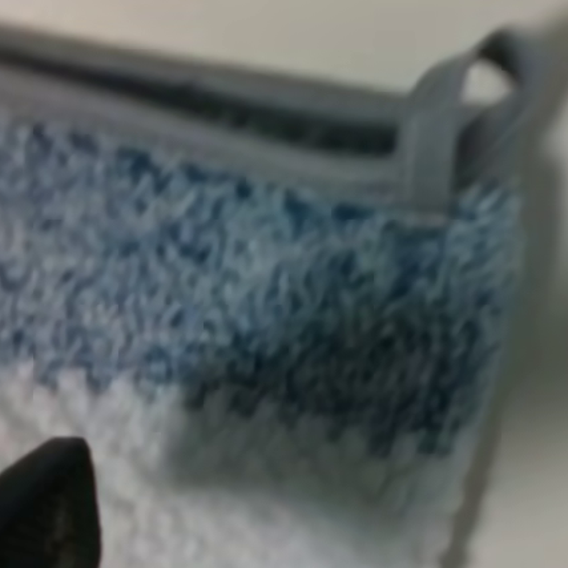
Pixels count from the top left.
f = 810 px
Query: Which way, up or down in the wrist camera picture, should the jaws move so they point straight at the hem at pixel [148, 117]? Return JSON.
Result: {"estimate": "up"}
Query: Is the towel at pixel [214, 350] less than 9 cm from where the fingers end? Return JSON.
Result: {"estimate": true}
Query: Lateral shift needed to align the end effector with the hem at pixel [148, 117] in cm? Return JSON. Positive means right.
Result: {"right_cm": -3.6}
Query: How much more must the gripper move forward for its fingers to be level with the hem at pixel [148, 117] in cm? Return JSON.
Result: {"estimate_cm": 2.6}
